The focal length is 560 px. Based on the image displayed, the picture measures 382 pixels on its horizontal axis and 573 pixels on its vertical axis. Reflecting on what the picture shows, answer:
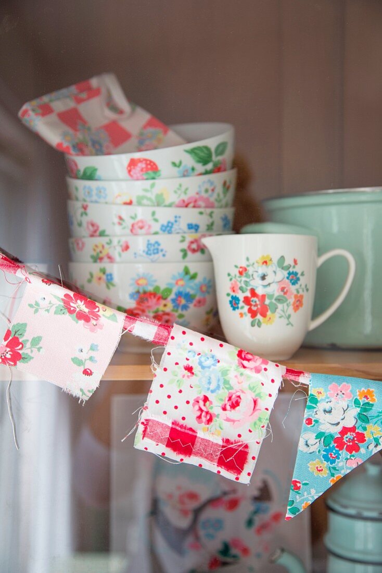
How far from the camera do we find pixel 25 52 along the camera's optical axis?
592 millimetres

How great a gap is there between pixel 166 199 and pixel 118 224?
0.05 m

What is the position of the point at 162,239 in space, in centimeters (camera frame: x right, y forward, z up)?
(-3, 53, 4)

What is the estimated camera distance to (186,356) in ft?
1.56

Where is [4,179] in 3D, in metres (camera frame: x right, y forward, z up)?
(-0.20, 0.59, 0.11)

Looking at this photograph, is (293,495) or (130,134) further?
(130,134)

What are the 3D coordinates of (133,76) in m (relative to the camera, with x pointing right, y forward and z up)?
(-0.06, 0.59, 0.22)

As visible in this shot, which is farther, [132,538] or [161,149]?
[132,538]

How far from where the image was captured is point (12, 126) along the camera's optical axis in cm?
59

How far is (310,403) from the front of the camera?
472 millimetres

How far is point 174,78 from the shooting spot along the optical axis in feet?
1.93

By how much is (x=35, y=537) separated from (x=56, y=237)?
0.33 metres

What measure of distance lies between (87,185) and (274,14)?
273mm

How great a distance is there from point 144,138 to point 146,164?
6cm

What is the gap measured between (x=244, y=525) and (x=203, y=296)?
0.94ft

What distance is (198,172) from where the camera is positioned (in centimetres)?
53

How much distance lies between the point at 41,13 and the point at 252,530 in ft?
2.01

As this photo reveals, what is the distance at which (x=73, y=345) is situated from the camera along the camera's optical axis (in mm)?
491

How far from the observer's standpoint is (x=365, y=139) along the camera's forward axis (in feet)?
1.95

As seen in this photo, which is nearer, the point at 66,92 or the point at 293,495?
the point at 293,495

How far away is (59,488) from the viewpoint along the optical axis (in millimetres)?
622
